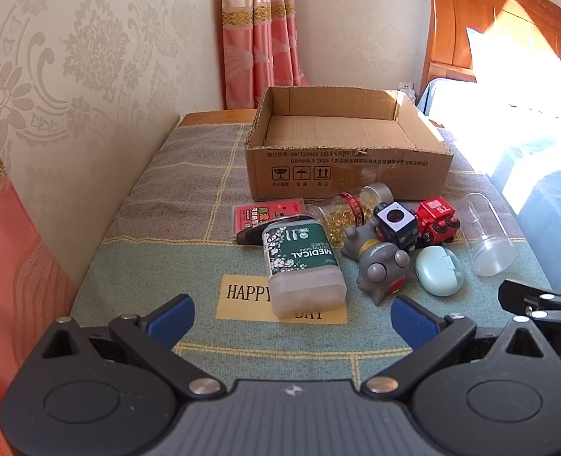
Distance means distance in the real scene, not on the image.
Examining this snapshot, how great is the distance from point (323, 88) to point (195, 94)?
0.364 metres

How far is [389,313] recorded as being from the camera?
0.853 ft

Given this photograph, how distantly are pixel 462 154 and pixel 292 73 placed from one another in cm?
85.9

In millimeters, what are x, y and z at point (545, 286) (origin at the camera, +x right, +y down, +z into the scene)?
(323, 72, 257)

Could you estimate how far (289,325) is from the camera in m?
0.258

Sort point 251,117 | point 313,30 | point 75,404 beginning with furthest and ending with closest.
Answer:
point 313,30
point 251,117
point 75,404

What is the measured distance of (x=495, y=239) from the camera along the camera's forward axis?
0.252 meters

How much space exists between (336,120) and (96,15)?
43.7 centimetres

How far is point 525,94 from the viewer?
101.3cm

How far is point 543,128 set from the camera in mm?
859

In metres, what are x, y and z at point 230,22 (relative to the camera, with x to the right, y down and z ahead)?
(-0.163, -0.644, 0.782)

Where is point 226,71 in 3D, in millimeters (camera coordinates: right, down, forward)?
(-188, -525, 911)

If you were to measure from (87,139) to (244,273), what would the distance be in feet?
0.818

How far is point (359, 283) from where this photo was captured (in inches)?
10.75

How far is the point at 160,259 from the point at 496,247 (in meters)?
0.360

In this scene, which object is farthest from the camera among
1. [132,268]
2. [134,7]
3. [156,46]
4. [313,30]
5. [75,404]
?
[313,30]

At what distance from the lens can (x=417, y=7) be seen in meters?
1.107

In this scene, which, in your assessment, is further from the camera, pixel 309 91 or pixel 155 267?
pixel 309 91

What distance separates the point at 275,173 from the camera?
0.345 meters

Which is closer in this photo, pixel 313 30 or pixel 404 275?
pixel 404 275

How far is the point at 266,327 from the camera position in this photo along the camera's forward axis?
0.846 ft

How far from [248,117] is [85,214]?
372 mm

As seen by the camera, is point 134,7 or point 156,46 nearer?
point 134,7
